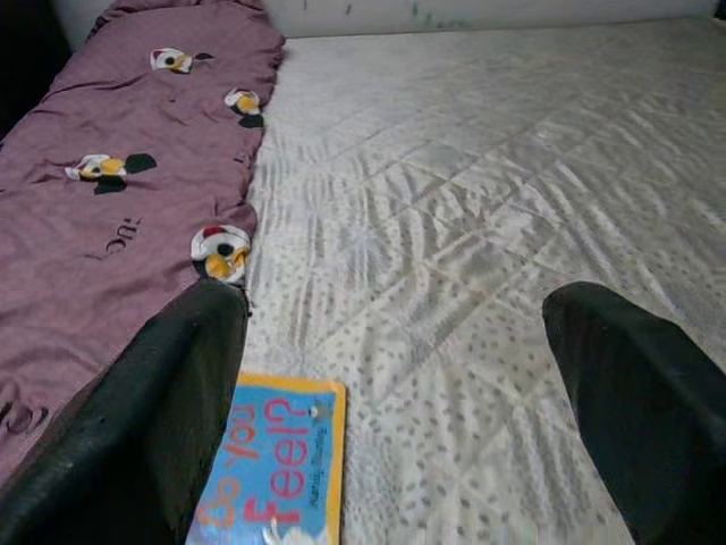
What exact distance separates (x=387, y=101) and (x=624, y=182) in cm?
47.8

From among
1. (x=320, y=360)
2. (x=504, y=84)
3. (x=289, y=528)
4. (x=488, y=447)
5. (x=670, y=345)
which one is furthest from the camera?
(x=504, y=84)

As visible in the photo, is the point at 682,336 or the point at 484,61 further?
the point at 484,61

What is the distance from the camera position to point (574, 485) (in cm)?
37.7

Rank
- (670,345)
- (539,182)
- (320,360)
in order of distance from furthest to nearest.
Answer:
(539,182), (320,360), (670,345)

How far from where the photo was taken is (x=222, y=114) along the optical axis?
2.866 feet

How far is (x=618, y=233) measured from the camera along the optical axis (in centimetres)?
61.4

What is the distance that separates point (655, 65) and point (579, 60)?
0.165 meters

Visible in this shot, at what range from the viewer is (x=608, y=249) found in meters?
0.591

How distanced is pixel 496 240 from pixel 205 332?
1.883 ft

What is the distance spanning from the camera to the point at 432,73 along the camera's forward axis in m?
1.067

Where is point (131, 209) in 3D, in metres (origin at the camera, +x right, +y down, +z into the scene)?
(-0.331, -0.085, 0.663)

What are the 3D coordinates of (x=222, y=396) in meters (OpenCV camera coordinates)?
(-0.026, 0.024, 0.088)

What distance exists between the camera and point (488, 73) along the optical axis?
1.060 m

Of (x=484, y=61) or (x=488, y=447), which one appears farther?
(x=484, y=61)

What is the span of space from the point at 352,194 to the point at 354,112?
0.290 m

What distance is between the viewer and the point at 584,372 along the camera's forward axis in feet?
0.288

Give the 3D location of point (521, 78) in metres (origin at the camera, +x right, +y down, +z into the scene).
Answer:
(0.358, -0.424, 1.032)

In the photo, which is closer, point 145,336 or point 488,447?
point 145,336

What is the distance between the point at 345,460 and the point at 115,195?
539mm

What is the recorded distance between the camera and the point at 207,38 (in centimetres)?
110.8

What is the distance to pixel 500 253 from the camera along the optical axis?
1.942 feet

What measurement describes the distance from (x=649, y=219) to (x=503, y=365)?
34.8 centimetres
